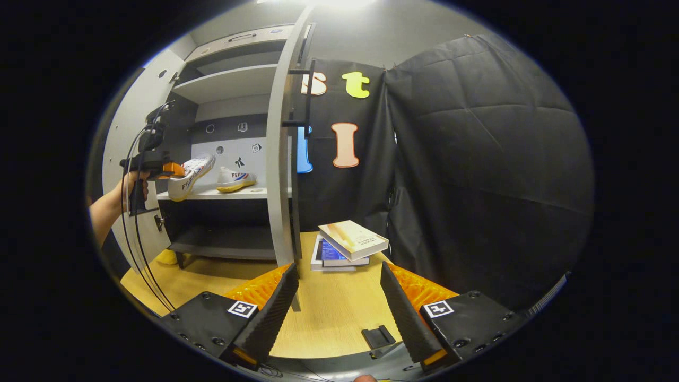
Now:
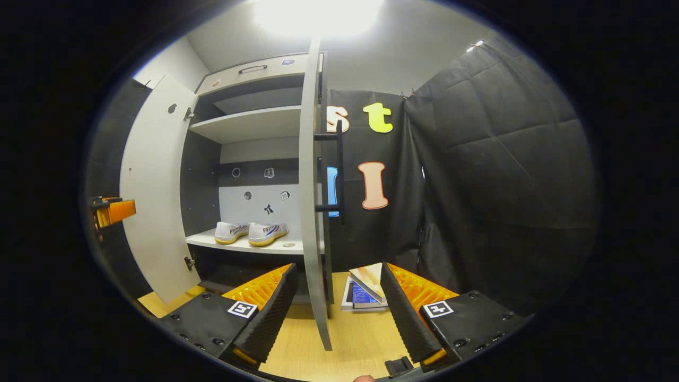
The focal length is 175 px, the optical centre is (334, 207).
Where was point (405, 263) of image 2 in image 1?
[375, 225]
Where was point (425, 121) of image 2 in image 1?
[402, 91]
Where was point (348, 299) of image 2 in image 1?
[317, 257]
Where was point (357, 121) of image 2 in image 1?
[335, 86]
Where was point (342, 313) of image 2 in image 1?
[312, 272]
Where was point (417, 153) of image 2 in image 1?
[391, 119]
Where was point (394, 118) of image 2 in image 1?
[372, 86]
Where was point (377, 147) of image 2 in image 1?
[352, 110]
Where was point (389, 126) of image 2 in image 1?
[366, 93]
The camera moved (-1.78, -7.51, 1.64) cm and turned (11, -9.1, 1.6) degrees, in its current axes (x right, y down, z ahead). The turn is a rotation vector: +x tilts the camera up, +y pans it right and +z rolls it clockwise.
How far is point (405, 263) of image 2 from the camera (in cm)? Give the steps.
In image 1: (375, 225)
Lens distortion: too large to triangulate
Depth by eye ~ 108.2 cm
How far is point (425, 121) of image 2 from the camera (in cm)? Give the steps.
In image 1: (402, 91)
Lens distortion: too large to triangulate
Depth by eye ~ 78.4 cm
